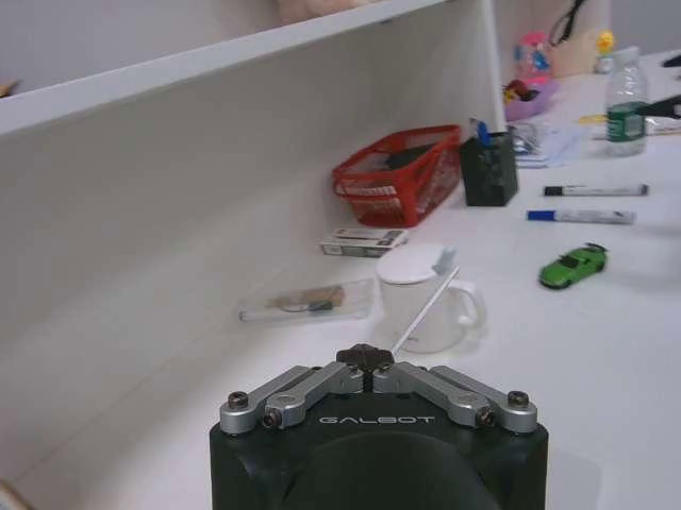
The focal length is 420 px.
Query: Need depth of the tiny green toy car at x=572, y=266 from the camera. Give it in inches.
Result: approx. 19.2 in
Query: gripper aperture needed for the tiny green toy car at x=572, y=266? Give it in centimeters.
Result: approx. 3.6 cm
